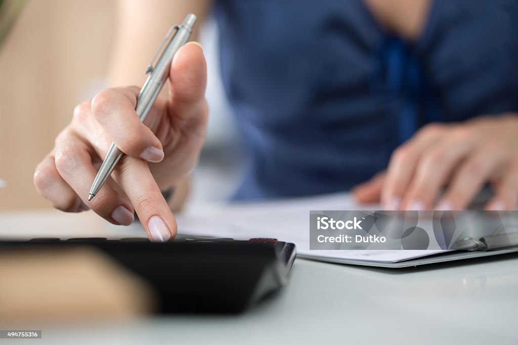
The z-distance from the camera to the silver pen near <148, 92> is 37.2cm.
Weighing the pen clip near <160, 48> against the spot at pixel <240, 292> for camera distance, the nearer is the spot at pixel <240, 292>.
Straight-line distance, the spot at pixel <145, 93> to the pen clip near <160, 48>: 4.1cm.
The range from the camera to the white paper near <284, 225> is 49.4cm.
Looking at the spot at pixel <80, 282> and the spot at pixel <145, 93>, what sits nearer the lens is the spot at pixel <80, 282>.
